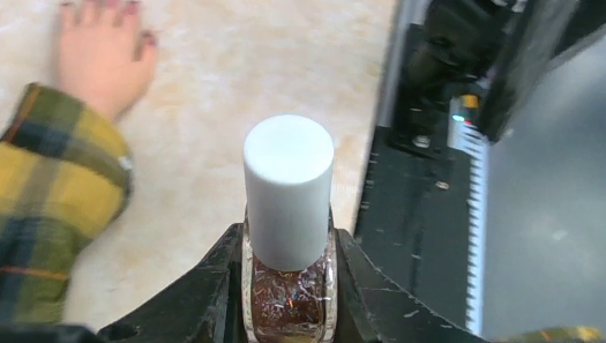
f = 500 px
The spot at column 555, row 199 is it farther from camera than the spot at column 208, row 142? Return a boolean.
true

The spot at column 440, row 1 is it farther from camera than the spot at column 286, row 207? Return a boolean.
true

Distance of the spot at column 521, row 273 from the lens? Report lengths in centimeters. Leave out the unit.
49.6

What is the distance between the camera and the spot at column 584, row 274? Report lengths in centimeters. Leave out the unit.
51.9

What's the depth of the spot at column 541, row 285 in this frame? Report lengths in centimeters. Leave out the unit.
49.5

How far is the spot at column 555, row 199 to the spot at column 208, row 142? Report lengths in centimeters. Leave out the unit.
38.7

